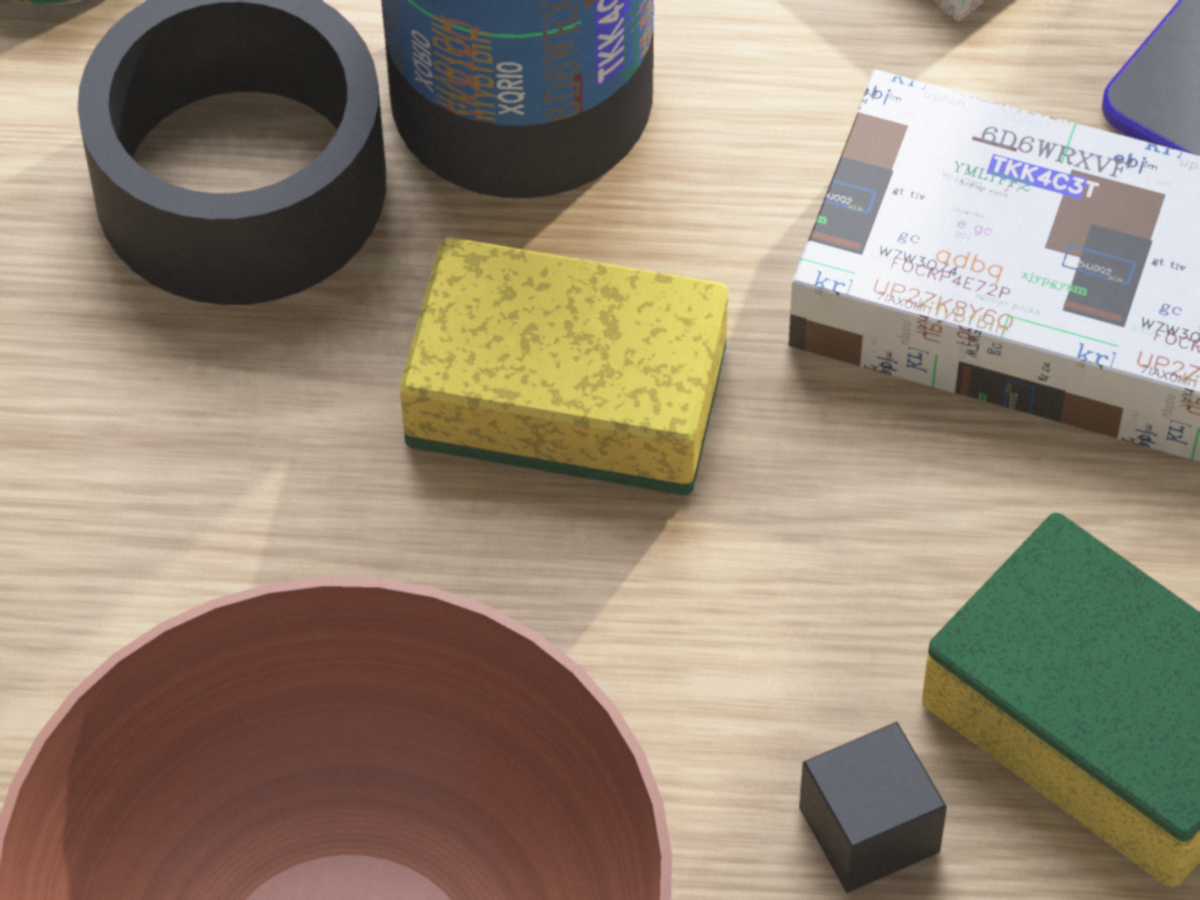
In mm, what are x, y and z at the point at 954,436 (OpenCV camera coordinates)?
(111, -4, 1236)

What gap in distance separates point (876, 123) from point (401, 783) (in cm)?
26.8

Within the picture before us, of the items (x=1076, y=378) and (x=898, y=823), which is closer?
(x=898, y=823)

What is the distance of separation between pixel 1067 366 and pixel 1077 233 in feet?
0.154

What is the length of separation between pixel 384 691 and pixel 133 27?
0.251 meters

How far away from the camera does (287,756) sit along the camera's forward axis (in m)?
1.155

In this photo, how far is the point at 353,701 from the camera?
3.778 ft

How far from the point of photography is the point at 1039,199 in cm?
123.7

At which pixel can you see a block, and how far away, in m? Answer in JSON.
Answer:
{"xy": [872, 807], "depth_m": 1.132}

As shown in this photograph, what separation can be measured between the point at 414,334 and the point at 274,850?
17.1 centimetres

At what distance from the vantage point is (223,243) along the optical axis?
1.235 m

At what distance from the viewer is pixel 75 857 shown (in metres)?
1.119

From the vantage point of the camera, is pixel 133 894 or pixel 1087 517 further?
pixel 1087 517

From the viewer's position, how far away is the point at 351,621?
113.7 centimetres

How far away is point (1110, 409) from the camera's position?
1.222 meters

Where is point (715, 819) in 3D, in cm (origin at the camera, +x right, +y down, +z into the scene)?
(3.4, 10.9, 116.5)

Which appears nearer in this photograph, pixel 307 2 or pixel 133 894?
pixel 133 894

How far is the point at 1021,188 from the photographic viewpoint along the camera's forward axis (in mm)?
1240
